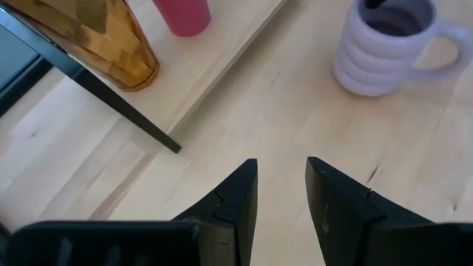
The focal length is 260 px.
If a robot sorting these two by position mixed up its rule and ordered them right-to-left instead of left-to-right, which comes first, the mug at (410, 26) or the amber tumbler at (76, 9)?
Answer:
the mug
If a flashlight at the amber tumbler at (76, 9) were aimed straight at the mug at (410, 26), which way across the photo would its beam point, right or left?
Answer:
right
